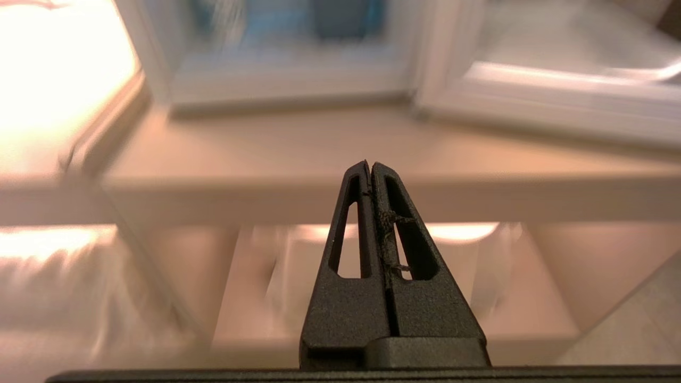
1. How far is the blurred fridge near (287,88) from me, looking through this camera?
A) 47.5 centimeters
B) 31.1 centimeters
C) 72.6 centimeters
A) 47.5 centimeters
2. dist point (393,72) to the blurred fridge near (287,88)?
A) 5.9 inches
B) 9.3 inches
A) 5.9 inches
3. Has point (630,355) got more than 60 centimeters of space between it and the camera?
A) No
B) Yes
B) Yes
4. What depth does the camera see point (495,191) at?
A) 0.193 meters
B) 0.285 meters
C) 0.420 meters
C) 0.420 meters
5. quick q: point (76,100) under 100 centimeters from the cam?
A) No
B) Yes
B) Yes
